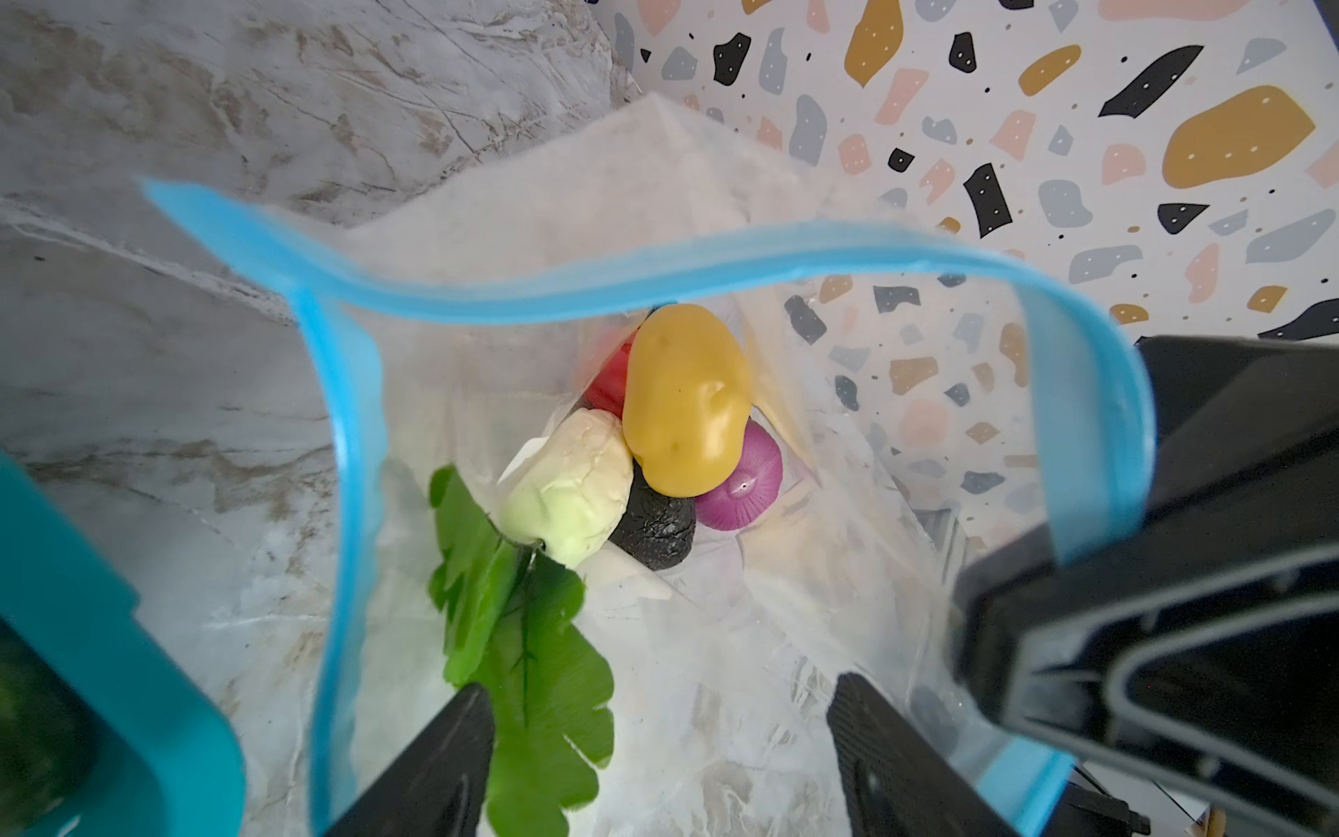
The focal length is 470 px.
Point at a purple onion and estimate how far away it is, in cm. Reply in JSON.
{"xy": [747, 478], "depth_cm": 27.6}
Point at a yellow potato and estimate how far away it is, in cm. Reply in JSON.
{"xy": [684, 398], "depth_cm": 22.5}
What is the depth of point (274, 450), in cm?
21.4
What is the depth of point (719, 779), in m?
0.31
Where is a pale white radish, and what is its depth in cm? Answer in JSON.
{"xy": [572, 485], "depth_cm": 20.2}
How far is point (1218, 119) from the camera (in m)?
0.32
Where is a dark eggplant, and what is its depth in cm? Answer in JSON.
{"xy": [656, 529], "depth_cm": 26.5}
